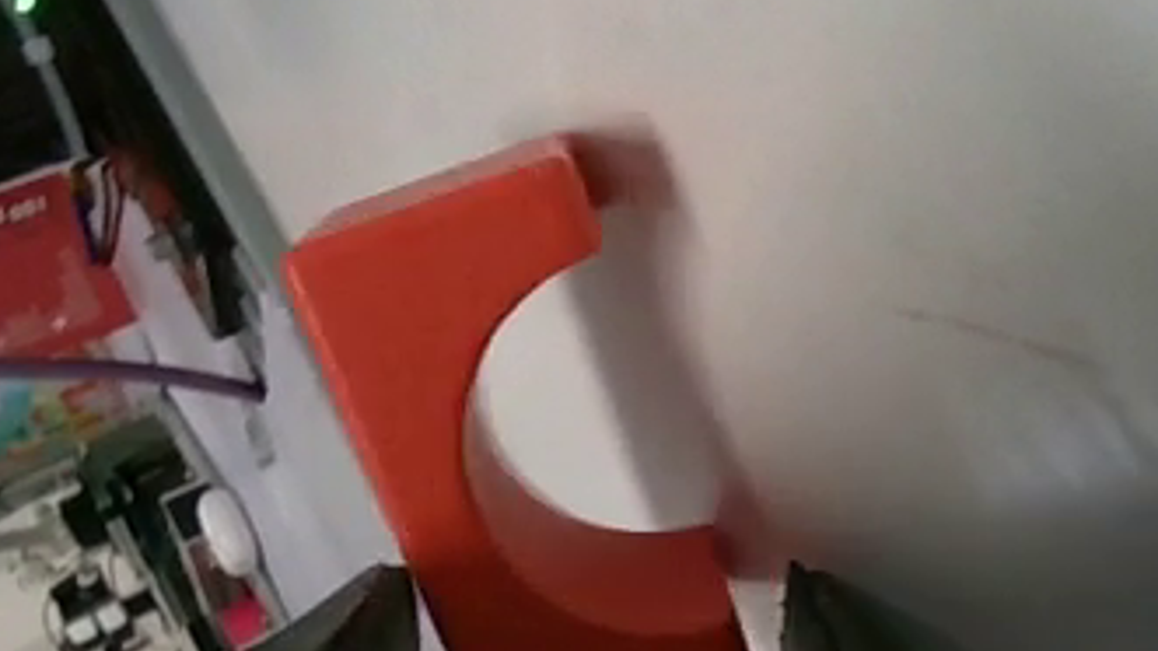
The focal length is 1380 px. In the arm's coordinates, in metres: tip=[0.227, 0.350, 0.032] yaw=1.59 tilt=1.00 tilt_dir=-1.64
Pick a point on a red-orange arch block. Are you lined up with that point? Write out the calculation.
Red-orange arch block: at (582, 631)
Where the gripper would land, going straight down: (600, 593)
Offset right in the image ≈ 0.002 m
Offset up in the image ≈ -0.002 m
Image right, in the arm's axes = (cos(yaw), sin(yaw)) = (cos(1.59), sin(1.59)) = (-0.019, 1.000)
Image up, in the arm's axes = (-sin(yaw), cos(yaw)) = (-1.000, -0.019)
Move = offset right × image right + offset up × image up = 0.002 × (-0.019, 1.000) + (-0.002) × (-1.000, -0.019) = (0.002, 0.002) m
Target = tip + move = (0.227, 0.350) + (0.002, 0.002) = (0.229, 0.352) m
Distance to move = √(0.002² + 0.002²) = 0.003 m
Lined up (within 0.02 m)? 0.003 < 0.02, so yes
